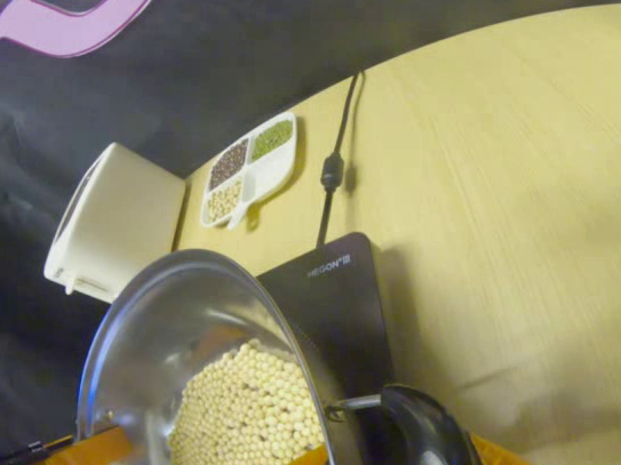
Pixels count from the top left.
If I'm looking through this camera, how far away is the point at (158, 333) (inches)? Use a full sentence. From the viewpoint of this photo, the point at (158, 333) is 9.9 inches away.
Is the point at (178, 183) more distant from the camera than 43 inches? Answer yes or no. No.
closest to cam between the point at (188, 169) and the point at (590, 229)? Use a full sentence. Between the point at (188, 169) and the point at (590, 229), the one more in the foreground is the point at (590, 229).
